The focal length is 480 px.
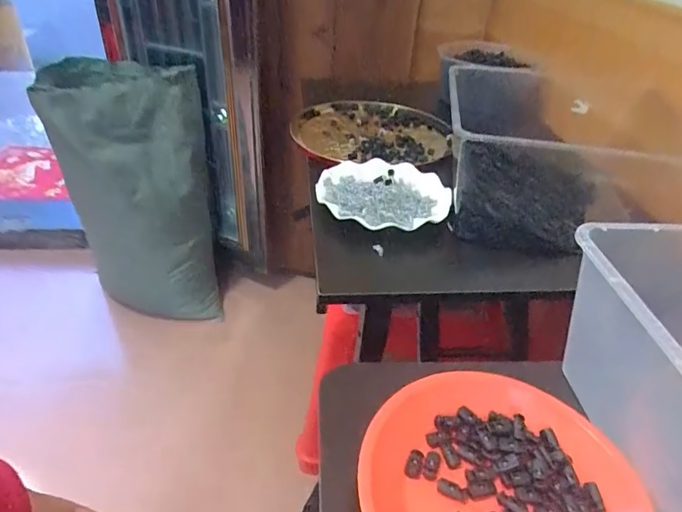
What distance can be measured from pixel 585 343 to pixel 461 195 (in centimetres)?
24.4

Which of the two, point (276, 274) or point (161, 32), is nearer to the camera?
point (161, 32)

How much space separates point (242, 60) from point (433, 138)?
1.677 feet

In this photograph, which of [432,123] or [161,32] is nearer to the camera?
[432,123]

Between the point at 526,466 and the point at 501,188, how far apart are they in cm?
34.6

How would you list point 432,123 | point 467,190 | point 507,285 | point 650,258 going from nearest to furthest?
point 650,258 < point 467,190 < point 507,285 < point 432,123

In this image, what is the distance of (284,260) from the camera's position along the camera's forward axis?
1.732 m

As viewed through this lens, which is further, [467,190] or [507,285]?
[507,285]

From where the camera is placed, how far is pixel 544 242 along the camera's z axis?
2.110ft

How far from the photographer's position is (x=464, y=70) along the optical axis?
30.48 inches

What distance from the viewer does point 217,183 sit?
155.1 cm

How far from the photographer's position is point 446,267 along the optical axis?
684 mm

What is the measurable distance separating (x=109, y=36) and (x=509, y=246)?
3.928 feet

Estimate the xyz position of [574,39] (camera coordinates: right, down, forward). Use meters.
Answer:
(0.573, -0.530, 1.185)

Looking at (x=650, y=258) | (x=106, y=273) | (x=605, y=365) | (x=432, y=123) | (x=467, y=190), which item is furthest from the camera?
(x=106, y=273)

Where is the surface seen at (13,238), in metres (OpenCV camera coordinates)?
(-1.213, -0.063, 1.788)

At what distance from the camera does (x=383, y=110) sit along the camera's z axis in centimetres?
99.6

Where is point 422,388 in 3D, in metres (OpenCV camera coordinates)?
(0.067, 0.109, 0.397)

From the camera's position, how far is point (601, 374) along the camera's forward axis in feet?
1.411

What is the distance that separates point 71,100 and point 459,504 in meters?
1.167

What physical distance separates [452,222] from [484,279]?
108 mm

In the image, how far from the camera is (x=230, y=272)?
178.1 centimetres

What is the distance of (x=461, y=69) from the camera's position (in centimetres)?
76.8
